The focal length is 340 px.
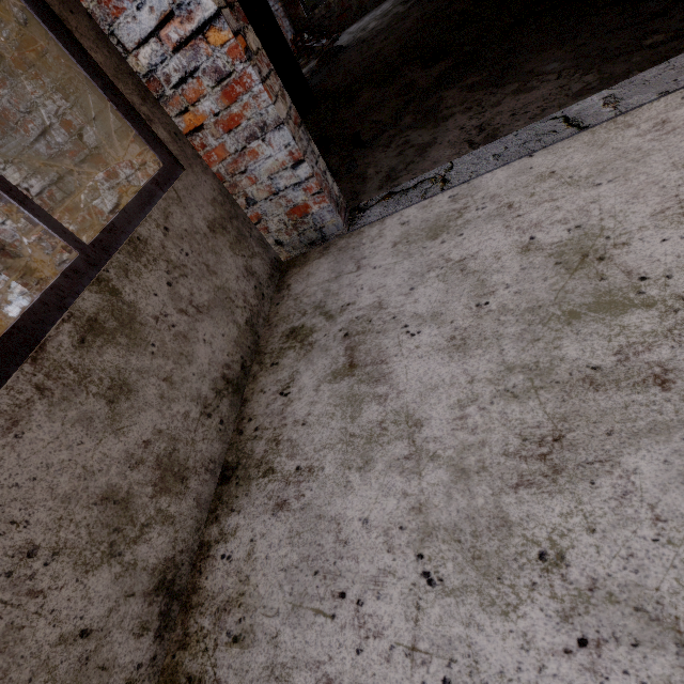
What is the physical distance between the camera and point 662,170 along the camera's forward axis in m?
1.31

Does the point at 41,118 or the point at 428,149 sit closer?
the point at 41,118

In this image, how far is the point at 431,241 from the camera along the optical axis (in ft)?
5.72

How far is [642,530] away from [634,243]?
3.08 feet

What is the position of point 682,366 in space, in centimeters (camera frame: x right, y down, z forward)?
(89, 6, 90)

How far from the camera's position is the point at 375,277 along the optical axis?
1784mm

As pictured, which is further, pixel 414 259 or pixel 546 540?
pixel 414 259

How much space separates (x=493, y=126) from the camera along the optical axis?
212 centimetres

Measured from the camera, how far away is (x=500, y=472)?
95 cm

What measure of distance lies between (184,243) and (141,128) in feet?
1.85

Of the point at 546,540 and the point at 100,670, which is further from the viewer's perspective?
the point at 100,670

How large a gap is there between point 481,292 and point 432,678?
119 centimetres

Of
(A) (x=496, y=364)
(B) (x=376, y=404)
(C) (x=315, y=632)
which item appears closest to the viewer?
(C) (x=315, y=632)

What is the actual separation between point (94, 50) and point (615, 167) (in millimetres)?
2263

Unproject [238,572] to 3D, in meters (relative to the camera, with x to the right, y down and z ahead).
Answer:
(-0.35, 0.77, 1.15)

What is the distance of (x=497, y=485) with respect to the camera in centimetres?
94

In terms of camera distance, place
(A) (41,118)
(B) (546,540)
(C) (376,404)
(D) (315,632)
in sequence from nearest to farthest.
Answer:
(B) (546,540), (D) (315,632), (C) (376,404), (A) (41,118)

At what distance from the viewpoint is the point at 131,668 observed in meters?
1.01

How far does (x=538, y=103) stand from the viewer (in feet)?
6.68

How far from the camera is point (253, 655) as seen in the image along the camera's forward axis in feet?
3.19

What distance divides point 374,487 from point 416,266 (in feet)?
3.45

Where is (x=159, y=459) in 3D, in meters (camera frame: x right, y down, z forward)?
(-0.66, 0.43, 1.25)

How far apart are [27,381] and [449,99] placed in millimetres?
3208
